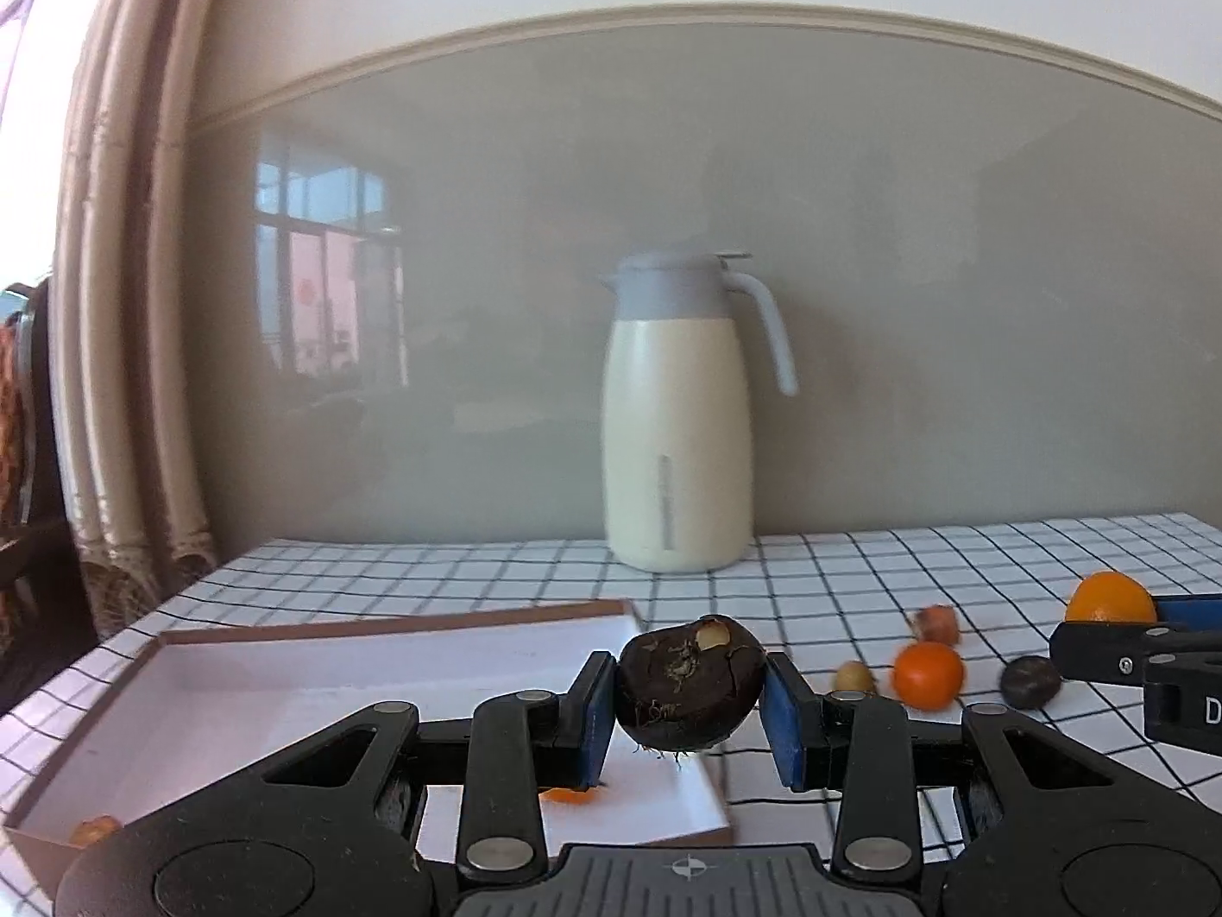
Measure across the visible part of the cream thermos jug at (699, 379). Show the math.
Real size ≈ 26.8 cm
Opposite edges: (699, 254), (699, 571)
Apparent size = 571 - 254 = 317 px
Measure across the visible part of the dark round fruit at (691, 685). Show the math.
Real size ≈ 2.7 cm
Opposite edges: (675, 627), (708, 746)
Apparent size = √((708 - 675)² + (746 - 627)²) = 123 px
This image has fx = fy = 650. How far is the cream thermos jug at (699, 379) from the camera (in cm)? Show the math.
Distance = focal length · real size / apparent size = 650 · 26.8 / 317 = 55.0 cm
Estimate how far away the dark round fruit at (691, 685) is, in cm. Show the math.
Distance = focal length · real size / apparent size = 650 · 2.7 / 123 = 14.3 cm
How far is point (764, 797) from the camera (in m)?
0.282
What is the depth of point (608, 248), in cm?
59.8
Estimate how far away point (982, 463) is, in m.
0.650
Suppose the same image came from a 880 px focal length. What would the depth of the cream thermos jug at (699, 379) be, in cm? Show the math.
Distance = focal length · real size / apparent size = 880 · 26.8 / 317 = 74.4 cm
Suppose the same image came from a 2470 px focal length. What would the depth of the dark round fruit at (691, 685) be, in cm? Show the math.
Distance = focal length · real size / apparent size = 2470 · 2.7 / 123 = 54.2 cm
